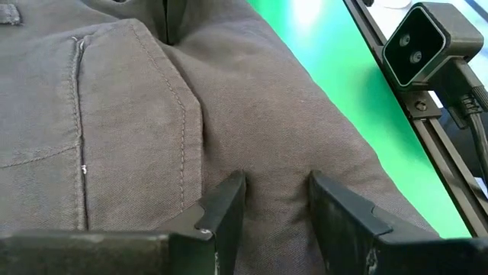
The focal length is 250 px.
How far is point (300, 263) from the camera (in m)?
0.097
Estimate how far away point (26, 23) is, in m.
0.158
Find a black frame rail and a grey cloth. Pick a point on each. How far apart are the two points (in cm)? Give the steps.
Black frame rail: at (421, 110), depth ≈ 18.5 cm
Grey cloth: at (153, 114), depth ≈ 12.1 cm
Gap across the image ≈ 17.9 cm
Depth gap = 18.5 - 12.1 = 6.4 cm
Distance = √(gap across the image² + depth gap²) = √(17.9² + 6.4²) = 19.0 cm
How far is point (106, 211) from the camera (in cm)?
10.2
